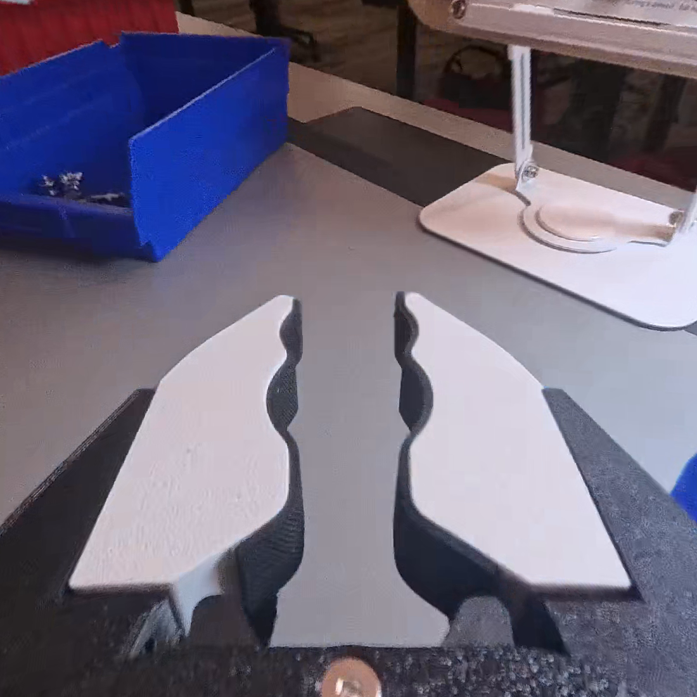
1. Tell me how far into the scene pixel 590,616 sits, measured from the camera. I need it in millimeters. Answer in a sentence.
The depth of pixel 590,616 is 61 mm.
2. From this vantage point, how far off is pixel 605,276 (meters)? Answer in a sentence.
Looking through the camera, pixel 605,276 is about 0.372 m away.
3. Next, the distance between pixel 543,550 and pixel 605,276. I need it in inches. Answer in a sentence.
In the real scene, pixel 543,550 and pixel 605,276 are separated by 14.0 in, point to point.
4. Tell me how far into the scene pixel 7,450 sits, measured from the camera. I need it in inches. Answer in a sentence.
Pixel 7,450 appears at a camera distance of 11.1 in.
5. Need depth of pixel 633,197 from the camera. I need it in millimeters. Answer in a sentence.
The z-distance from the camera to pixel 633,197 is 454 mm.
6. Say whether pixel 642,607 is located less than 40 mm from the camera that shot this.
no
